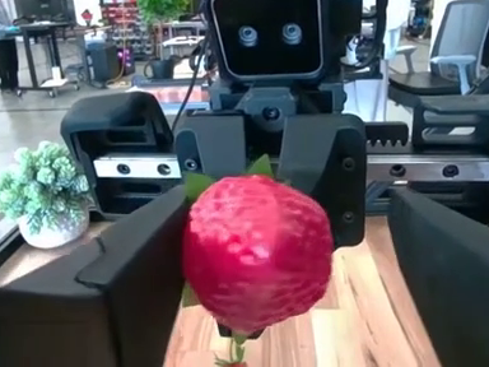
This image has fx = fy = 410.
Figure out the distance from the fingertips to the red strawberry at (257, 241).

Approximately 0.9in.

